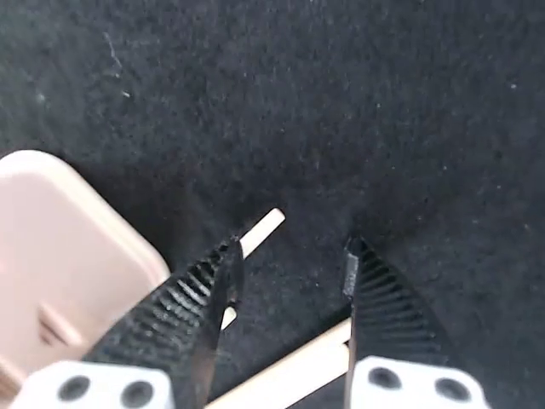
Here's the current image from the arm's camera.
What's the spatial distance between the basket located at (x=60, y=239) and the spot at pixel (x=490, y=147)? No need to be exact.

Around 15 cm, point to point.

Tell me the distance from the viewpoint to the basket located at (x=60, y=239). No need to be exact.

Roughly 14 cm.

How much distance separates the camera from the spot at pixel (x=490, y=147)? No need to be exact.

That's 12 cm.

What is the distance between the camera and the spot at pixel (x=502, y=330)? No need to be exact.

Its depth is about 13 cm.

